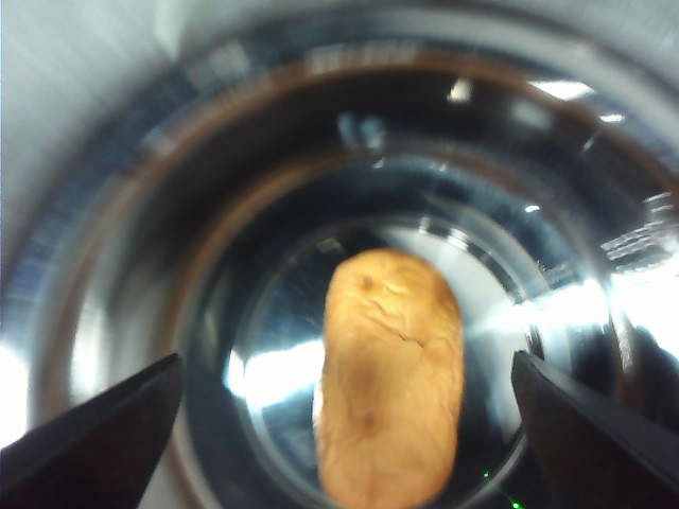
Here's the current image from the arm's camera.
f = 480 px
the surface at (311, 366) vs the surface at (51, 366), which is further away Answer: The surface at (311, 366).
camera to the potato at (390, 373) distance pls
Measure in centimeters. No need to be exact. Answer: 15 cm.
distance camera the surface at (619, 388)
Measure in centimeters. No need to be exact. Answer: 17 cm.
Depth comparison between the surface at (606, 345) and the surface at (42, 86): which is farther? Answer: The surface at (42, 86).
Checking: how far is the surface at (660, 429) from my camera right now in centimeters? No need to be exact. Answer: 9 cm.
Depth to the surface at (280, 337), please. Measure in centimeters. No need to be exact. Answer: 21 cm.
